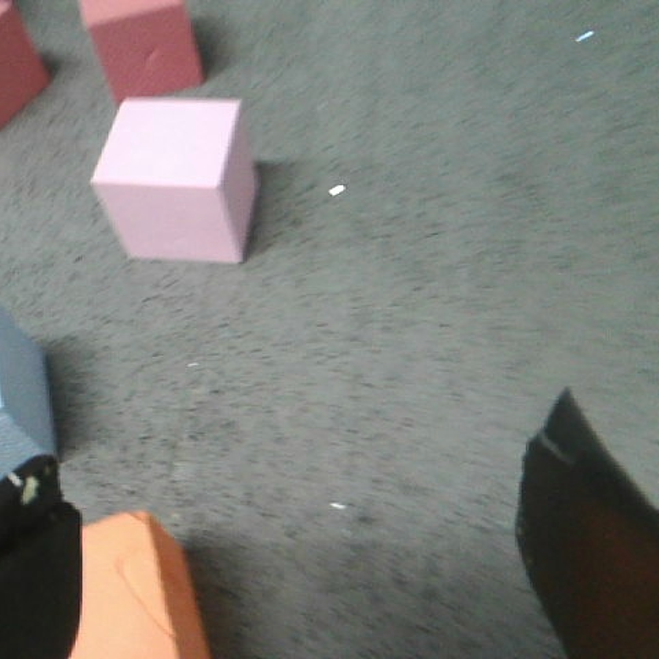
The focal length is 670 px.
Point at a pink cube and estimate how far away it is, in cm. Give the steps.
Location: (176, 177)
Opposite edges: (174, 99), (174, 258)
Size in pixels = 258 − 99 = 159 px
Real size ≈ 8.2 cm
Depth = focal length × real size / size in pixels = 670 × 8.2 / 159 = 34.6 cm
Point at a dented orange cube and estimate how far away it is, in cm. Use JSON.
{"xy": [142, 614], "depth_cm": 21.4}
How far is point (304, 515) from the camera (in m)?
0.286
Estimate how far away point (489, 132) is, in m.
0.403
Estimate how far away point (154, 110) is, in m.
0.350
